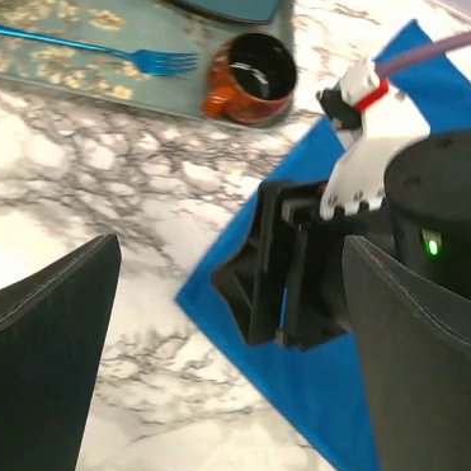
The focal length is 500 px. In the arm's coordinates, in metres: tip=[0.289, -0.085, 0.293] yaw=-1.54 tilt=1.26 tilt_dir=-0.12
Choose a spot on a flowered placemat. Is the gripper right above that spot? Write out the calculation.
Flowered placemat: pixel (85, 0)
Where the gripper would land: (94, 323)
Offset right in the image ≈ -0.038 m
Offset up in the image ≈ 0.285 m
Image right, in the arm's axes = (cos(yaw), sin(yaw)) = (cos(-1.54), sin(-1.54)) = (0.031, -1.000)
Image up, in the arm's axes = (-sin(yaw), cos(yaw)) = (1.000, 0.031)
Move = offset right · image right + offset up · image up = -0.038 · (0.031, -1.000) + 0.285 · (1.000, 0.031) = (0.284, 0.047) m
New position = tip + move = (0.289, -0.085) + (0.284, 0.047) = (0.573, -0.038) m
Distance to move = √(0.284² + 0.047²) = 0.288 m
Lined up (within 0.02 m)? 0.288 ≥ 0.02, so no
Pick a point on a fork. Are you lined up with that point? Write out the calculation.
Fork: pixel (152, 61)
Where the gripper would land: (94, 323)
Offset right in the image ≈ 0.027 m
Offset up in the image ≈ 0.236 m
Image right, in the arm's axes = (cos(yaw), sin(yaw)) = (cos(-1.54), sin(-1.54)) = (0.031, -1.000)
Image up, in the arm's axes = (-sin(yaw), cos(yaw)) = (1.000, 0.031)
Move = offset right · image right + offset up · image up = 0.027 · (0.031, -1.000) + 0.236 · (1.000, 0.031) = (0.237, -0.020) m
New position = tip + move = (0.289, -0.085) + (0.237, -0.020) = (0.526, -0.105) m
Distance to move = √(0.237² + (-0.020)²) = 0.238 m
Lined up (within 0.02 m)? 0.238 ≥ 0.02, so no
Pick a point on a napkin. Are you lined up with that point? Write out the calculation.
Napkin: pixel (314, 385)
Where the gripper would land: (94, 323)
Offset right in the image ≈ 0.197 m
Offset up in the image ≈ -0.048 m
Image right, in the arm's axes = (cos(yaw), sin(yaw)) = (cos(-1.54), sin(-1.54)) = (0.031, -1.000)
Image up, in the arm's axes = (-sin(yaw), cos(yaw)) = (1.000, 0.031)
Move = offset right · image right + offset up · image up = 0.197 · (0.031, -1.000) + (-0.048) · (1.000, 0.031) = (-0.042, -0.198) m
New position = tip + move = (0.289, -0.085) + (-0.042, -0.198) = (0.247, -0.283) m
Distance to move = √((-0.042)² + (-0.198)²) = 0.202 m
Lined up (within 0.02 m)? 0.202 ≥ 0.02, so no
